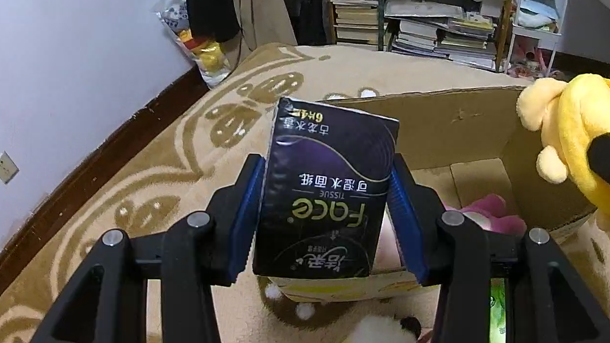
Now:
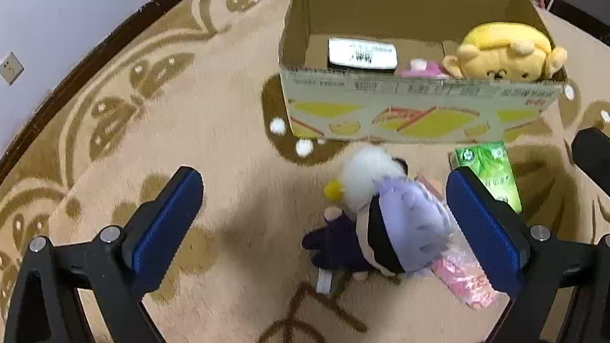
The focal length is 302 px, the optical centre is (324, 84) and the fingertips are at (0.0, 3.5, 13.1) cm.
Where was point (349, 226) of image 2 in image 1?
out of view
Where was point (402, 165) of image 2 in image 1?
[413, 329]
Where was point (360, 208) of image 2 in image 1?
out of view
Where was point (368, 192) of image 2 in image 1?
out of view
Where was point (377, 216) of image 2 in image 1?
out of view
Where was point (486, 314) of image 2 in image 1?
out of view
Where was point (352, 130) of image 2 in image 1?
[356, 296]
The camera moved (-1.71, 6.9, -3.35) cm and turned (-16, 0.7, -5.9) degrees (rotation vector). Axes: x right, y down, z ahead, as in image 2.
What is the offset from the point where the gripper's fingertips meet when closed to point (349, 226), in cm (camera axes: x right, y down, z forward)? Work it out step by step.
Same point in image 1: out of view, so can't triangulate
Depth ≈ 20.3 cm
Right of the camera ≈ 1.8 cm
Down from the camera ≈ 10.5 cm
From the fingertips = (right, down, depth) − fingertips = (1.8, 10.5, 20.3) − (0.0, 3.5, 13.1) = (1.8, 7.0, 7.2) cm
Between the fingers? no
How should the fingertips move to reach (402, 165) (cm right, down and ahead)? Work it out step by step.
Same point in image 1: (413, 329)
Lens distortion: too large to triangulate
Depth ≈ 25.2 cm
Right of the camera ≈ 6.8 cm
Down from the camera ≈ 7.1 cm
From the fingertips = (right, down, depth) − fingertips = (6.8, 7.1, 25.2) − (0.0, 3.5, 13.1) = (6.8, 3.6, 12.1) cm
Between the fingers? no
